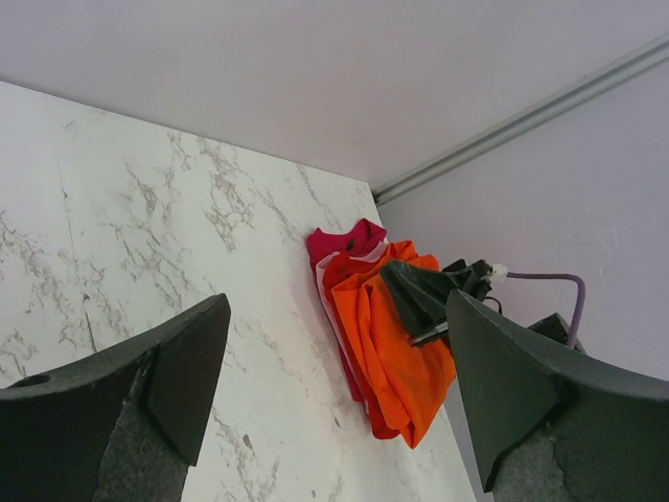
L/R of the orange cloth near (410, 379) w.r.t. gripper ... right
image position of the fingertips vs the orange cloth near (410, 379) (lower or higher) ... higher
